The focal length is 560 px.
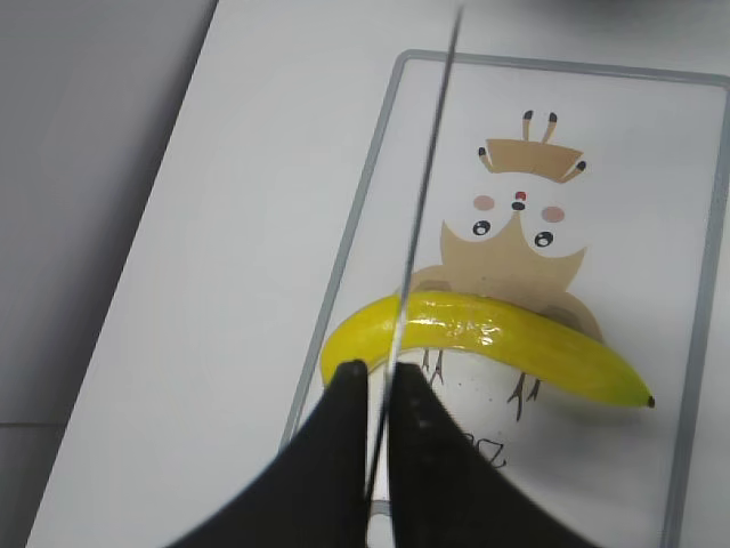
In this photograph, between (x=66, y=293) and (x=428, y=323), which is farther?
(x=66, y=293)

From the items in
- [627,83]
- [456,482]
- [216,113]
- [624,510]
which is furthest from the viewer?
[216,113]

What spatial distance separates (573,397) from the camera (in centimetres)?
31.0

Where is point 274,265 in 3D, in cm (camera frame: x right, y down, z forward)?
(-6.4, 0.5, 38.0)

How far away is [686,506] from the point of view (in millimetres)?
291

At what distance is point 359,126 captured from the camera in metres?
0.385

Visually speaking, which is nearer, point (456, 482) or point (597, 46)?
point (456, 482)

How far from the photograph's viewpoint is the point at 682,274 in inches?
12.27

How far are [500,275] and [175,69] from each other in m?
0.302

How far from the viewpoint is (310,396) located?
34.7cm

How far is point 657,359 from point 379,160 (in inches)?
7.95

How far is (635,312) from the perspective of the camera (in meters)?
0.312

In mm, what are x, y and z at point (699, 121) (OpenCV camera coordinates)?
(193, -79, 330)

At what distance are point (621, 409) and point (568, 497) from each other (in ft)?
0.179

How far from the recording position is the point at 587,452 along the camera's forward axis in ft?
0.992

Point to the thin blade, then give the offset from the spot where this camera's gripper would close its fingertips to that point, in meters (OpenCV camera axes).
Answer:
[422, 196], offset (0.029, -0.068, 0.207)

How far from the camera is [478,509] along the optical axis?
2.68 inches

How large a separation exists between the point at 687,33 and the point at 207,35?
33.8 cm

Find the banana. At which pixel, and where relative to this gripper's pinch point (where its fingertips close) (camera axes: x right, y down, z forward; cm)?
(502, 343), offset (6.8, 1.3, 17.6)

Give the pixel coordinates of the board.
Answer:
[639,171]
